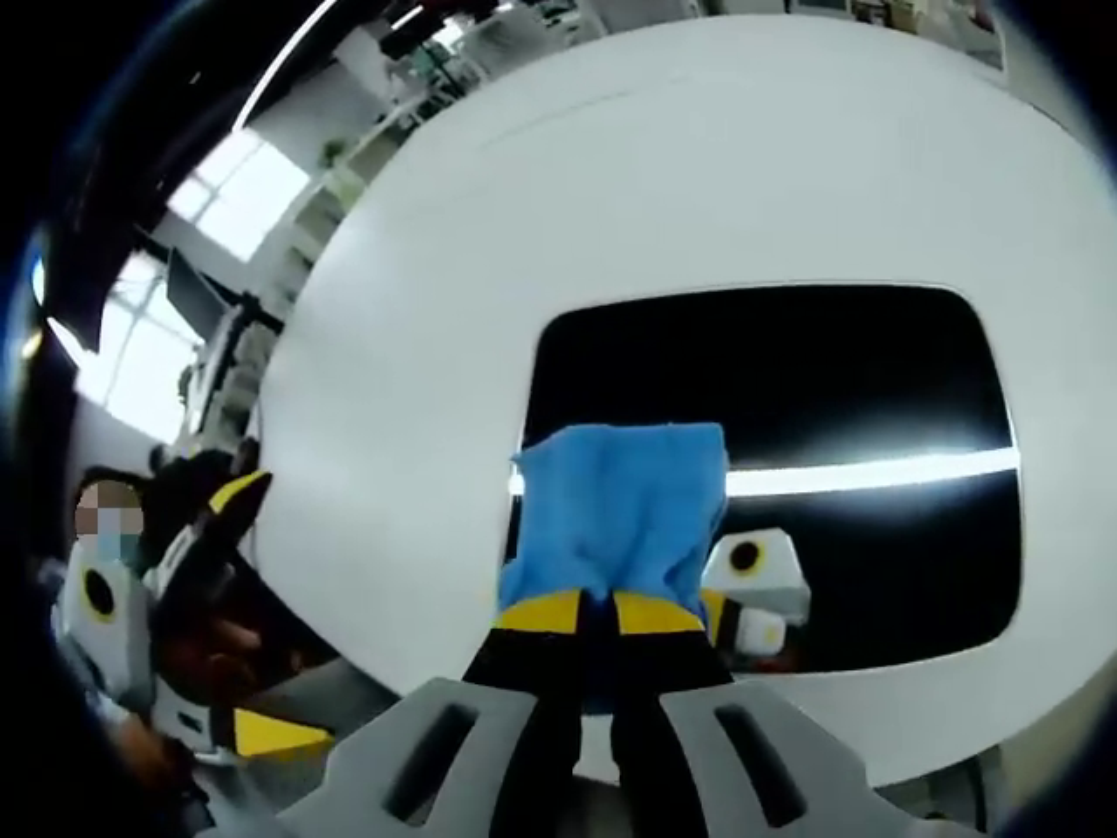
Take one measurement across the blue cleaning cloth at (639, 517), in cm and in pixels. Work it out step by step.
Physical span ≈ 6.5 cm
Opposite edges: (523, 513), (720, 520)
Span in pixels = √((720 - 523)² + (520 - 513)²) = 197 px
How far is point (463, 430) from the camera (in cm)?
20.1
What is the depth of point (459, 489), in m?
0.188
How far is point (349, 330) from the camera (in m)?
0.336
